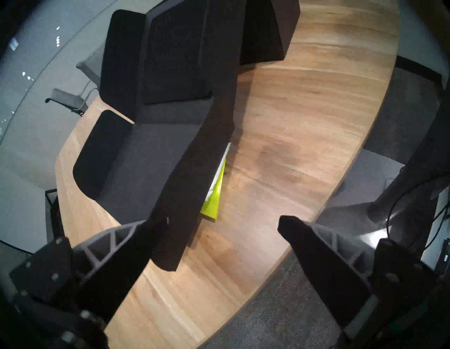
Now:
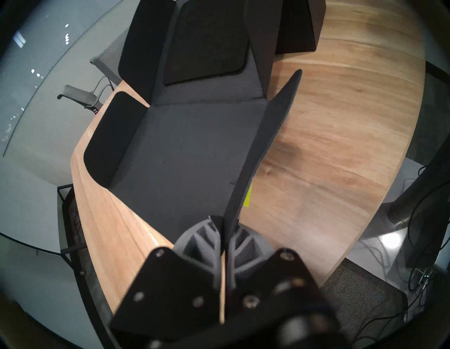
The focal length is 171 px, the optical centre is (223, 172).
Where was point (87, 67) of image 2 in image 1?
[75, 70]
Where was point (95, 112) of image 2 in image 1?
[81, 115]
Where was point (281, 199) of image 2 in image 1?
[233, 197]
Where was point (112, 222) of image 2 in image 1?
[88, 223]
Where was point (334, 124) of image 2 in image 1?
[286, 126]
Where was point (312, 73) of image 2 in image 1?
[273, 77]
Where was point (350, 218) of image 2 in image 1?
[293, 214]
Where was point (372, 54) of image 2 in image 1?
[336, 55]
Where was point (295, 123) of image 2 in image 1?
[252, 126]
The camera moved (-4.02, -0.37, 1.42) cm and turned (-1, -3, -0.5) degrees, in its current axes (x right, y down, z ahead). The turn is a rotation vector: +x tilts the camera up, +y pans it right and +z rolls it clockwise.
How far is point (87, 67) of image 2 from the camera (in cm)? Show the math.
In image 1: (75, 70)
Lens distortion: too large to triangulate
Estimated depth ~ 175.8 cm
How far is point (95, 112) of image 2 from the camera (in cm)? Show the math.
In image 1: (81, 115)
Lens distortion: too large to triangulate
Estimated depth ~ 129.4 cm
